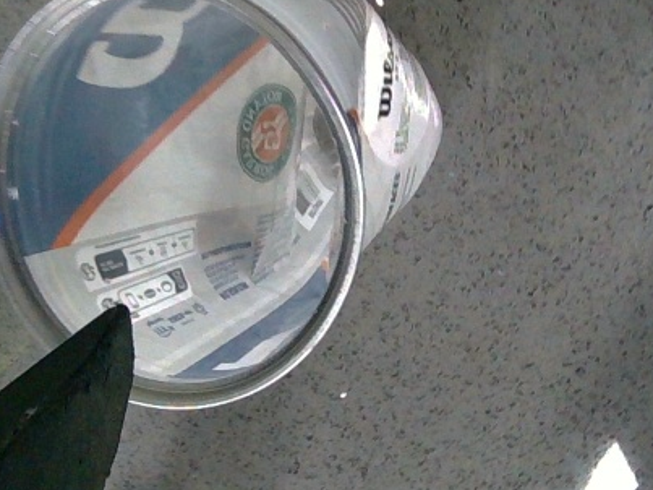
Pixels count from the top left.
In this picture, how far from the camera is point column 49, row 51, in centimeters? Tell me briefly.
Point column 49, row 51 lies at roughly 12.2 cm from the camera.
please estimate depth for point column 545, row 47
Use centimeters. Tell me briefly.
Looking through the camera, point column 545, row 47 is about 28.1 cm away.
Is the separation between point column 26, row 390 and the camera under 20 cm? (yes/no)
yes
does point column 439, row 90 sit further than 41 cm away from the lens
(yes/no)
no
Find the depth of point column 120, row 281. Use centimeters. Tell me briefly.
Along the camera's viewing axis, point column 120, row 281 is 15.2 cm out.
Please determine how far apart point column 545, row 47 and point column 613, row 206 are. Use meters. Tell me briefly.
Taking depth into account, point column 545, row 47 and point column 613, row 206 are 0.078 m apart.
